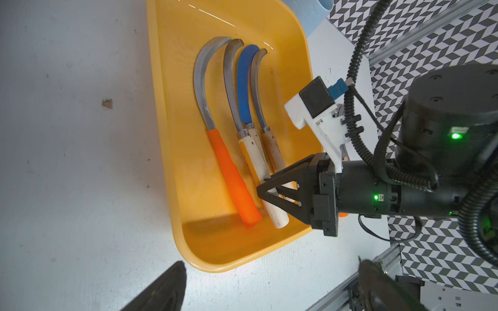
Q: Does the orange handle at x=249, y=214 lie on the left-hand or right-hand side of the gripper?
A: left
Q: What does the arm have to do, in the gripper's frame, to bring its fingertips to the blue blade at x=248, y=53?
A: left: 18 mm; up: 110 mm; forward: 286 mm
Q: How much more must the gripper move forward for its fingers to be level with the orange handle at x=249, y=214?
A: approx. 133 mm
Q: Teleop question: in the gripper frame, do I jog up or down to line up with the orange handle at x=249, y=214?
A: down
